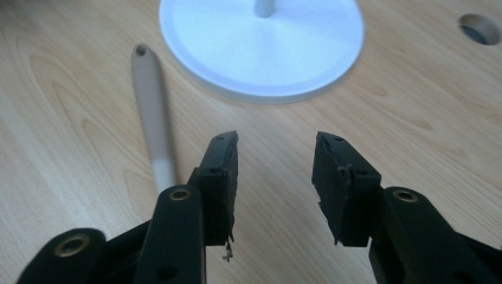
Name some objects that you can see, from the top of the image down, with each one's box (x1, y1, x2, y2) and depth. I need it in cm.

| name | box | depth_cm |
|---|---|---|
| white round stand | [160, 0, 363, 104] | 24.0 |
| beige utensil handle | [131, 44, 176, 193] | 21.3 |

